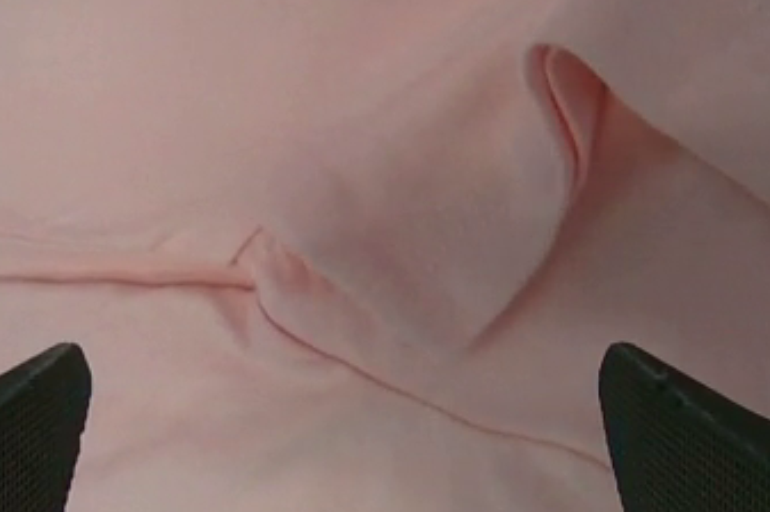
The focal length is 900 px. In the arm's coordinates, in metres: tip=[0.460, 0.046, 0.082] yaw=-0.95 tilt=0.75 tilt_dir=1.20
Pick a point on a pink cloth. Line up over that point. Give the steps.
Pink cloth: pixel (661, 33)
Spot straight below the gripper: (462, 273)
Offset right in the picture ~ 0.037 m
Offset up in the picture ~ 0.052 m
Picture right, in the arm's axes = (cos(yaw), sin(yaw)) = (cos(-0.95), sin(-0.95)) = (0.582, -0.813)
Picture up, in the arm's axes = (-sin(yaw), cos(yaw)) = (0.813, 0.582)
Move = offset right * picture right + offset up * picture up = 0.037 * (0.582, -0.813) + 0.052 * (0.813, 0.582) = (0.064, 0.000) m
New position = tip + move = (0.460, 0.046) + (0.064, 0.000) = (0.524, 0.046) m
Length of the move = sqrt(0.064**2 + 0.000**2) = 0.064 m
Lined up before moving (within 0.02 m)? 0.064 >= 0.02, so no
